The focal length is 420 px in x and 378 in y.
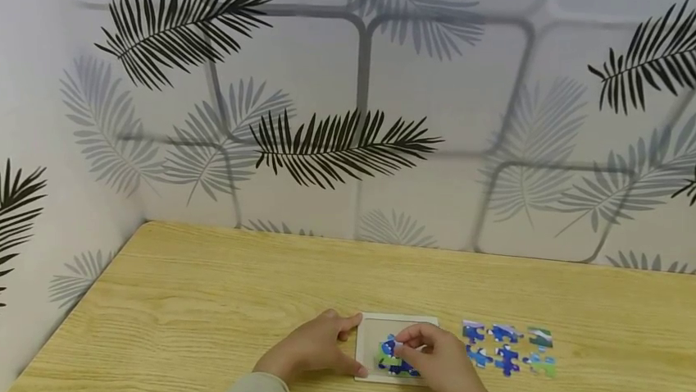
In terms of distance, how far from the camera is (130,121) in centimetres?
62.1

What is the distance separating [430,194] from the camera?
0.64 meters

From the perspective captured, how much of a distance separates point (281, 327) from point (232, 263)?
15.3cm

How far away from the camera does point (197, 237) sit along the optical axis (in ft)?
2.34

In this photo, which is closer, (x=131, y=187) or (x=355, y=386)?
(x=355, y=386)

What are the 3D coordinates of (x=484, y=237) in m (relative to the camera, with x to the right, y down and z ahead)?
(0.220, 0.074, 0.684)

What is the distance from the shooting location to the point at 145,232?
0.72 meters

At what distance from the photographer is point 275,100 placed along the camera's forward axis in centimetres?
57.6

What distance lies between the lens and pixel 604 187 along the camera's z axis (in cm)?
60.0

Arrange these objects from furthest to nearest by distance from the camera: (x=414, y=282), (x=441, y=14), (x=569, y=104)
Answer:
1. (x=414, y=282)
2. (x=569, y=104)
3. (x=441, y=14)

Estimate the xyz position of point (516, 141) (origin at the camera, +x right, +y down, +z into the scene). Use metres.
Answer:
(0.227, -0.081, 0.576)

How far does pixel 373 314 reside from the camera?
58.6cm

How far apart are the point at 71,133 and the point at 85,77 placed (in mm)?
83

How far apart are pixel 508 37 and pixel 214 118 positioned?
39.4cm

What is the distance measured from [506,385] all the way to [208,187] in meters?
0.53

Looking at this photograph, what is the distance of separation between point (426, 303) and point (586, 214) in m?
0.28

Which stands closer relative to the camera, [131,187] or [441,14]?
[441,14]

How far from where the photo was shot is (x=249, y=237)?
2.356ft

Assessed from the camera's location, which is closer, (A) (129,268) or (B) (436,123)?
(B) (436,123)

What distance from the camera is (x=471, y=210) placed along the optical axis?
0.65 meters

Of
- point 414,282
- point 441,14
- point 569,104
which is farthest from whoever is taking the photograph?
point 414,282

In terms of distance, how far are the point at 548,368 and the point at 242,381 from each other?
381 mm

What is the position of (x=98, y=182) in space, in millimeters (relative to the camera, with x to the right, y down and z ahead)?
(-367, -21, 622)
